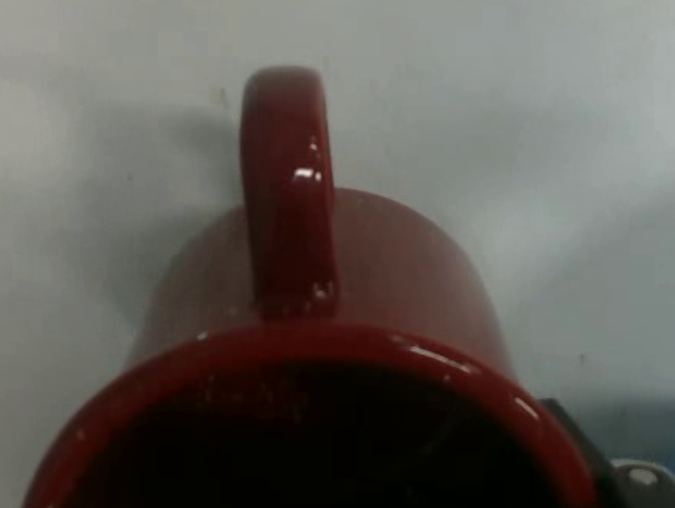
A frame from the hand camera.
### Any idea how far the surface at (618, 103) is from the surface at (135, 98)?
12 cm.

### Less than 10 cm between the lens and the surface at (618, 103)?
No.

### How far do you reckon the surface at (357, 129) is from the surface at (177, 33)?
5 cm.

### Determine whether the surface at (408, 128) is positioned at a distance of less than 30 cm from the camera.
Yes.

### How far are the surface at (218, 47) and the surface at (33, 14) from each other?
4 cm.

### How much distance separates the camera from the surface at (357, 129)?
23 cm.

